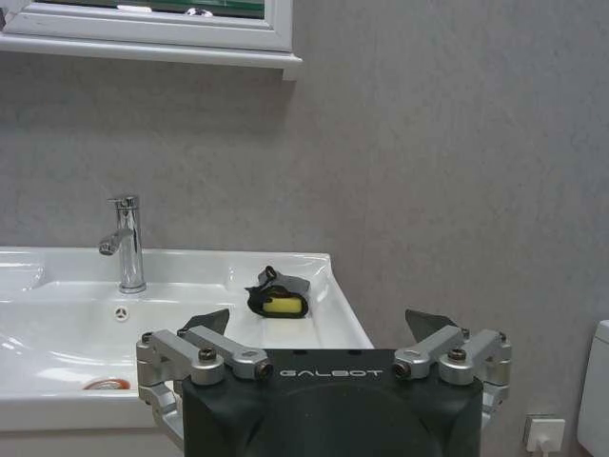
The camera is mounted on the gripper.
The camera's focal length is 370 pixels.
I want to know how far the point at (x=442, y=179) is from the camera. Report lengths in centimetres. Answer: Around 83.0 centimeters
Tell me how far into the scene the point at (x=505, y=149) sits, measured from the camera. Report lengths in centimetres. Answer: Around 83.0 centimeters
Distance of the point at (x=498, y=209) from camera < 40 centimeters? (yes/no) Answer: No
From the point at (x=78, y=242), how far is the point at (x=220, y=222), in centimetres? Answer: Around 30.2 centimeters
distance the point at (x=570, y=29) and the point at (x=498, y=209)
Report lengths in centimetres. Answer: Around 41.2 centimeters
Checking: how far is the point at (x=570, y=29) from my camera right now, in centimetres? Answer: Around 79.8 centimeters
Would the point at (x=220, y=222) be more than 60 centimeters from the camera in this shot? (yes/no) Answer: Yes
